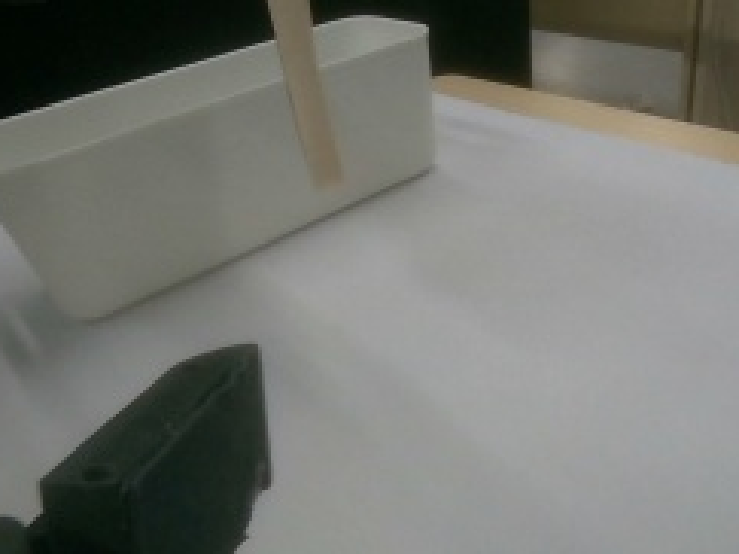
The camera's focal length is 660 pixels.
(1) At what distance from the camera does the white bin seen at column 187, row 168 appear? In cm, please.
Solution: 36.0 cm.
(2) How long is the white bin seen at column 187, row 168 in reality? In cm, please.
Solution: 25.6 cm.
